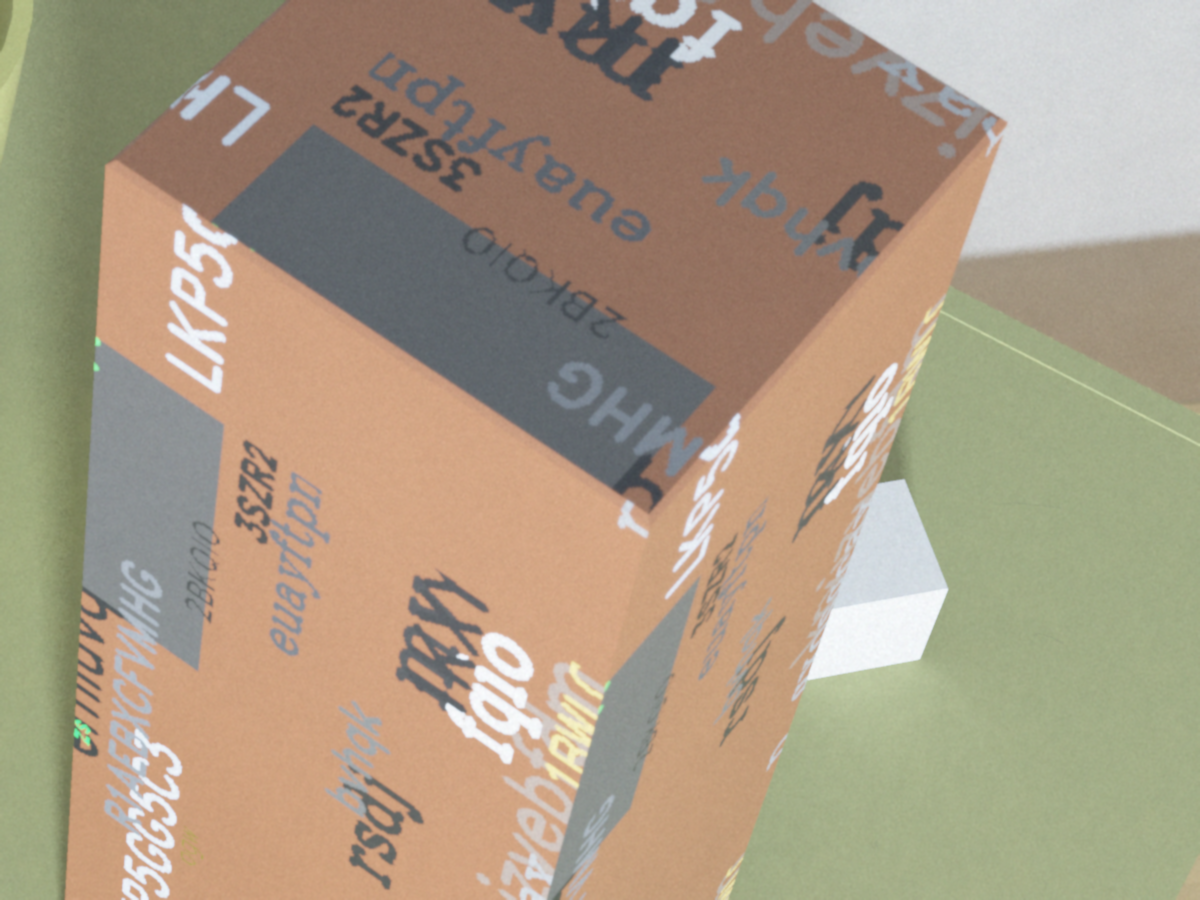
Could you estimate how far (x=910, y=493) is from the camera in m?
0.654

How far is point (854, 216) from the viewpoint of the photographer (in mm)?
426

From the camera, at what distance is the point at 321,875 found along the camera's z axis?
500 mm

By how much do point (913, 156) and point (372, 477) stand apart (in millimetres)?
73

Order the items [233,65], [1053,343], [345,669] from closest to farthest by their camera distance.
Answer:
[233,65]
[345,669]
[1053,343]

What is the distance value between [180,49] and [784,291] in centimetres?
29.3

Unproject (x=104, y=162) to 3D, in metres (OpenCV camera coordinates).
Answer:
(-0.089, -0.052, 0.670)

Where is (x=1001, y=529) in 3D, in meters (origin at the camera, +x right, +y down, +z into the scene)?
(0.070, 0.014, 0.652)

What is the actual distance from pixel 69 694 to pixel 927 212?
22.7 cm

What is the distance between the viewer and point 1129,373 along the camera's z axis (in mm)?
1836

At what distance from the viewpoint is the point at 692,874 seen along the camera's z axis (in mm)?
552

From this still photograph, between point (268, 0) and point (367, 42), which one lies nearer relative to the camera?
point (367, 42)

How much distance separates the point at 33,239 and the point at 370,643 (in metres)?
0.228

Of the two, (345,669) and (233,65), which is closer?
(233,65)

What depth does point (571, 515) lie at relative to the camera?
406mm

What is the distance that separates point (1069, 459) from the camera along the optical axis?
2.176ft

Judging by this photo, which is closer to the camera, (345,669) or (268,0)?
(345,669)

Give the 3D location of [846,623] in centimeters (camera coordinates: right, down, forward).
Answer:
(4.1, 2.9, 61.6)

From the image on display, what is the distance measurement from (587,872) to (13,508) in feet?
0.593

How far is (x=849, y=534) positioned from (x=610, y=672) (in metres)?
0.088

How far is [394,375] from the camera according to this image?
408mm

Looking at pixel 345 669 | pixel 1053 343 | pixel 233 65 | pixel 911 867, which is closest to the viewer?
pixel 233 65

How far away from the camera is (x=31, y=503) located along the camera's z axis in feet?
2.057
